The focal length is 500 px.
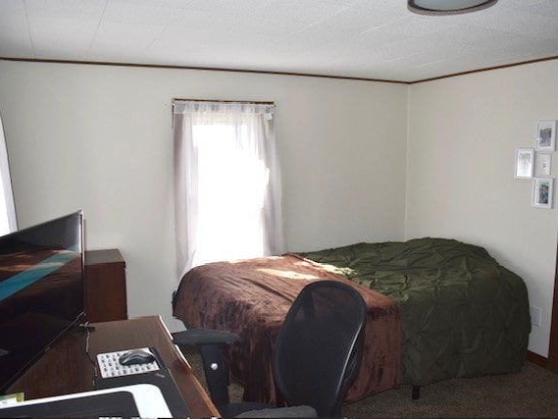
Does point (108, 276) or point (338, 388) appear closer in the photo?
point (338, 388)

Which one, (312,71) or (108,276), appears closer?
(108,276)

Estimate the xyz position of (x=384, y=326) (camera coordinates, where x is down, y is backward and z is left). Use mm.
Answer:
(712, -3023, -646)

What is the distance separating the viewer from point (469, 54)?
354 cm

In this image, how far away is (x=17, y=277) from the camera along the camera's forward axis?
1.57 meters

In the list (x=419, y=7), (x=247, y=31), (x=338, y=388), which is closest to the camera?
(x=338, y=388)

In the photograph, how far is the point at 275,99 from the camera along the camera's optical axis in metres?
4.55

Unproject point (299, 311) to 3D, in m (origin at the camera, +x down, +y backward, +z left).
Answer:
(0.42, -2.07, -0.09)

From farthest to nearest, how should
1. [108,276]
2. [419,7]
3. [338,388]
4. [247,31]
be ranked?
[108,276]
[247,31]
[419,7]
[338,388]

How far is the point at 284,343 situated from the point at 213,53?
91.4 inches

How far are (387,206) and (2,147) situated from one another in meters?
3.51

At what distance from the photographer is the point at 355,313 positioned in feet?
6.05

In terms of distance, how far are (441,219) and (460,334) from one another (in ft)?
5.45

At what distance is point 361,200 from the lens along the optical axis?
503 centimetres

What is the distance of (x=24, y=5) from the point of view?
2.40 m

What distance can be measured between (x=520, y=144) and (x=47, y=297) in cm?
356

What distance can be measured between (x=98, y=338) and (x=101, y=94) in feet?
7.94

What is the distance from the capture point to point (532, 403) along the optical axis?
316 centimetres

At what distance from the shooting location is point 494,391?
3351 mm

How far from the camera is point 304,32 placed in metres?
2.92

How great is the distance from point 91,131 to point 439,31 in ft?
8.92

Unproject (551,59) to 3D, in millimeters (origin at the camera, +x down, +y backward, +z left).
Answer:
(-1105, -3629, -2007)

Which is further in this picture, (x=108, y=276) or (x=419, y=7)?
(x=108, y=276)
